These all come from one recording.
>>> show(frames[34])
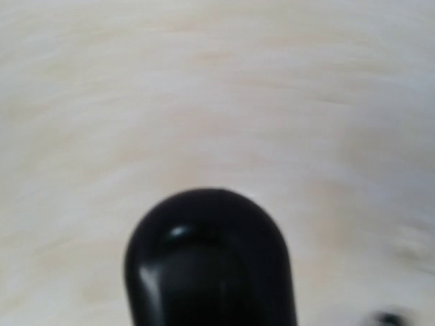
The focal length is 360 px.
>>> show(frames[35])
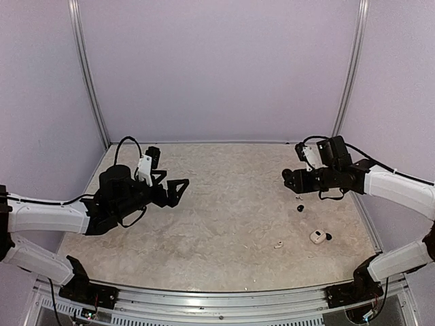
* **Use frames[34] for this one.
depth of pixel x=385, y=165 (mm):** 235
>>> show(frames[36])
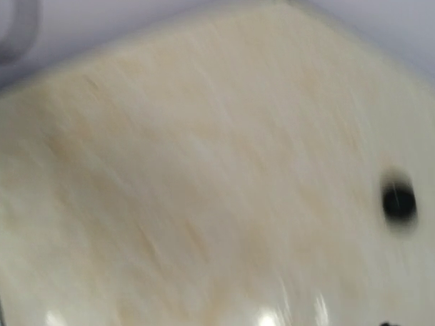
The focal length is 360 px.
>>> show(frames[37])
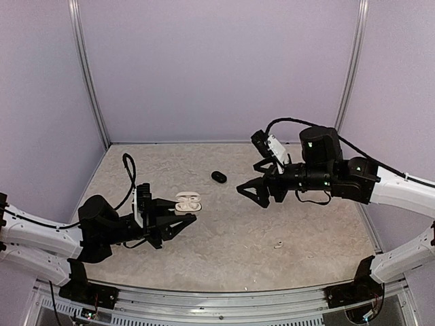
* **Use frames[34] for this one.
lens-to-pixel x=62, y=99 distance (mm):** 329
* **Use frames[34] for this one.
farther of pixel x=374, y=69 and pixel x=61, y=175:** pixel x=61, y=175
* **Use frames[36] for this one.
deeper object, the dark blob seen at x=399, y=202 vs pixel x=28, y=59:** pixel x=28, y=59
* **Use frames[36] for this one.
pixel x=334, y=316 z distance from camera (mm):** 338
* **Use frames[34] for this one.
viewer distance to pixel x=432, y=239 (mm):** 213
